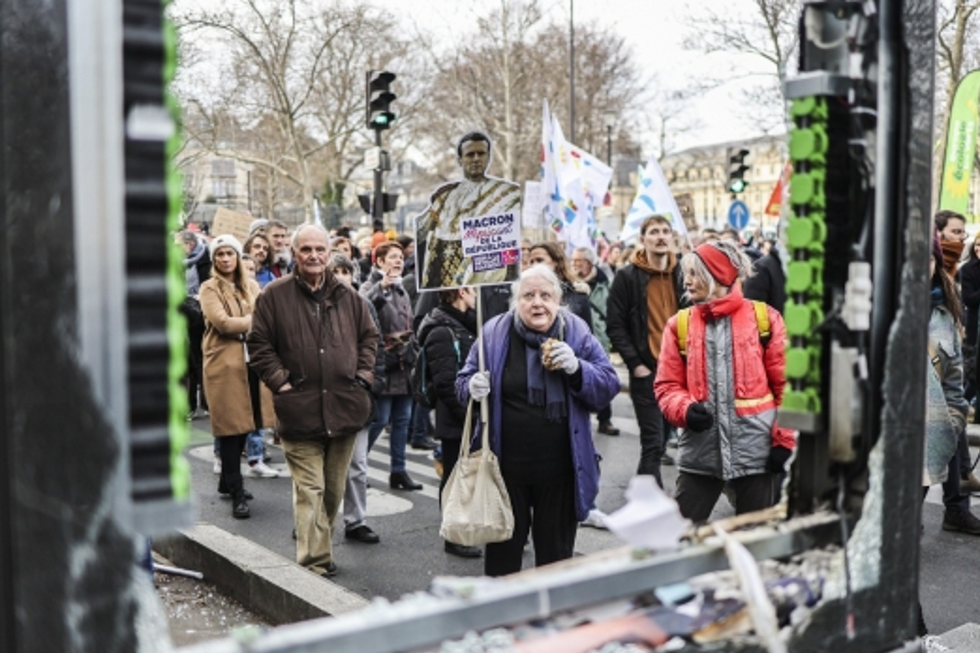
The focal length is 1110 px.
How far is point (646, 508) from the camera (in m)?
1.754
